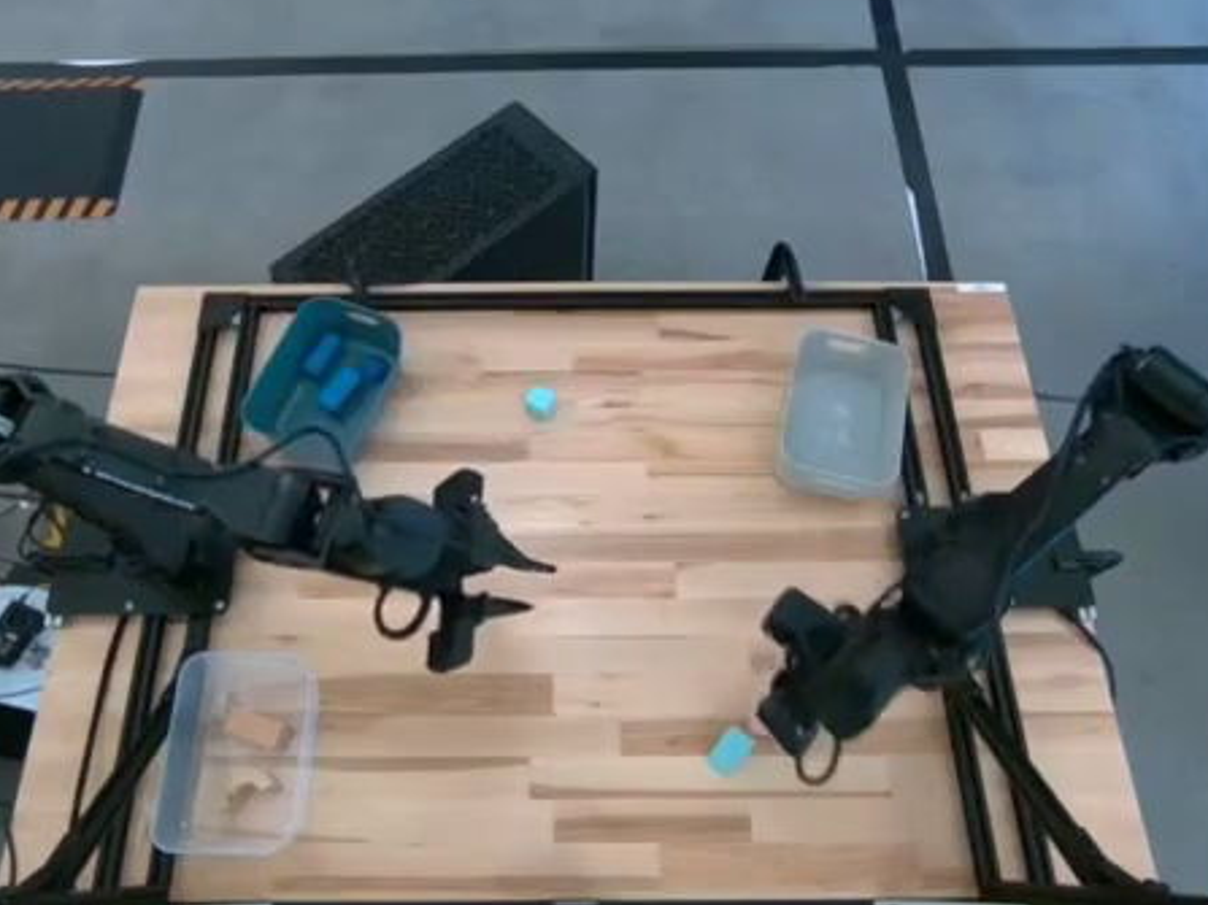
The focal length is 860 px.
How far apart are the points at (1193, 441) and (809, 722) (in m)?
0.387
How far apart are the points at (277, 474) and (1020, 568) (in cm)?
59.9
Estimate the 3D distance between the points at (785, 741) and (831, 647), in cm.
9.5
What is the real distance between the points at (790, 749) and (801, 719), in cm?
2.8
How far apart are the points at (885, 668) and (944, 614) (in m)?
0.065
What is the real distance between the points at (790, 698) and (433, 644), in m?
0.328
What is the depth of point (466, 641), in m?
0.736
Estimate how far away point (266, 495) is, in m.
0.693
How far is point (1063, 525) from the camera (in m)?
0.670
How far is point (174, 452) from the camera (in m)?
0.681
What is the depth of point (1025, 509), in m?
0.681
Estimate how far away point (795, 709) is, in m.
0.782
